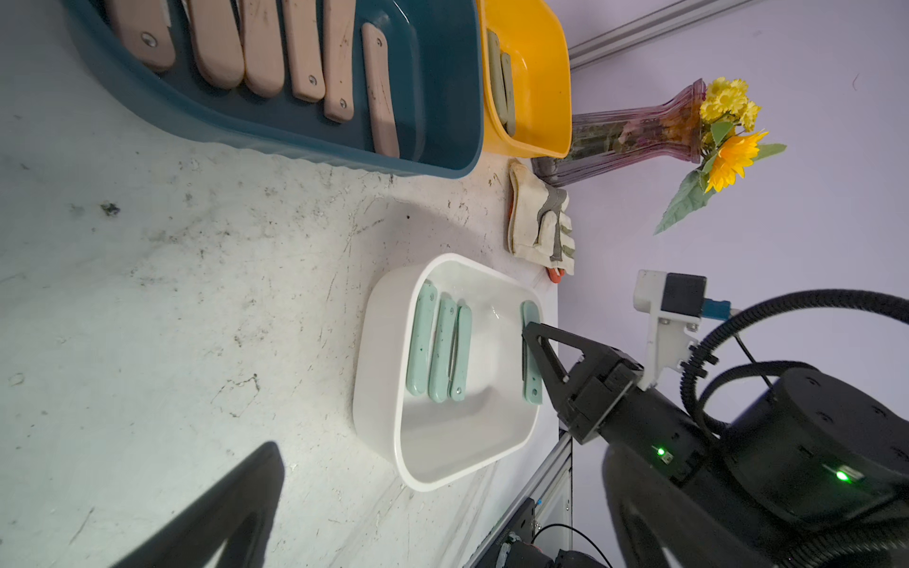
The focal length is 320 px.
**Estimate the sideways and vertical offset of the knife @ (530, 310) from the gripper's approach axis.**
right: 9.2 centimetres, down: 10.0 centimetres

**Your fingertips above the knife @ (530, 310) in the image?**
no

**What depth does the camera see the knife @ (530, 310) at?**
around 35.5 centimetres

